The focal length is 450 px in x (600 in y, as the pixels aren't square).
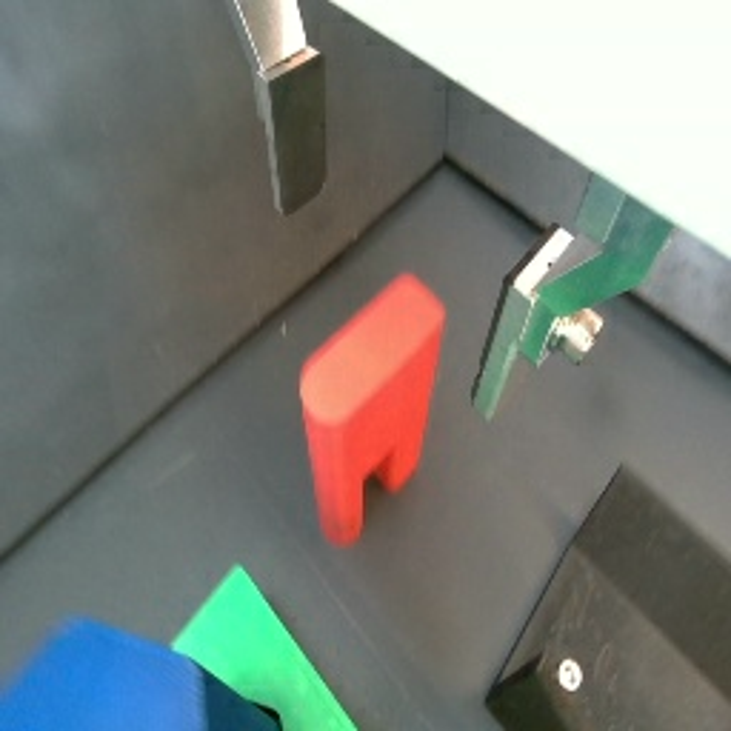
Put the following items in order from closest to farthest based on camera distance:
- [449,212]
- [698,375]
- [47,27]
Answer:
[47,27], [698,375], [449,212]

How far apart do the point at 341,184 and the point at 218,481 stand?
17.7cm

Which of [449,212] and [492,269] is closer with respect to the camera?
[492,269]

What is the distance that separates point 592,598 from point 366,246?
0.225 m

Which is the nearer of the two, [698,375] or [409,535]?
[409,535]

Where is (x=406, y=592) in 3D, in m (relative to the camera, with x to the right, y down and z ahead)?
(0.026, 0.087, 0.230)

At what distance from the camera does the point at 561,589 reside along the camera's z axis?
224 millimetres

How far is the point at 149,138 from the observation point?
25.8 centimetres

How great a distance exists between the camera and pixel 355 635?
22.2 centimetres

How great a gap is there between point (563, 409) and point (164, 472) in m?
0.244

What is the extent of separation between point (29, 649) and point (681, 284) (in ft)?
1.343

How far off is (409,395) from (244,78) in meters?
0.198

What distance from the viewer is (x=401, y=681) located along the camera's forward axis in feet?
0.697

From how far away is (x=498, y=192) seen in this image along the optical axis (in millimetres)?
353

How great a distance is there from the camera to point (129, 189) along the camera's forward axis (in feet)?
0.834

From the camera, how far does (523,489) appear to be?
0.835 feet

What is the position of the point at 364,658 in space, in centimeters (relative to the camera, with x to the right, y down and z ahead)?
(0.4, 10.6, 21.7)

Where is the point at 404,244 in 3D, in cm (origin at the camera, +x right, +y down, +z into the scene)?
(3.6, -7.1, 34.2)

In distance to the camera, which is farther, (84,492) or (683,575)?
(84,492)

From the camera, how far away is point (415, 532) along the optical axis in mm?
244

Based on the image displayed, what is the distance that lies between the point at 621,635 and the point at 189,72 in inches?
12.95

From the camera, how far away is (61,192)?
23.7 cm

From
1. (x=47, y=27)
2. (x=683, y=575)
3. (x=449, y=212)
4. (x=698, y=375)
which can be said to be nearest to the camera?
(x=683, y=575)
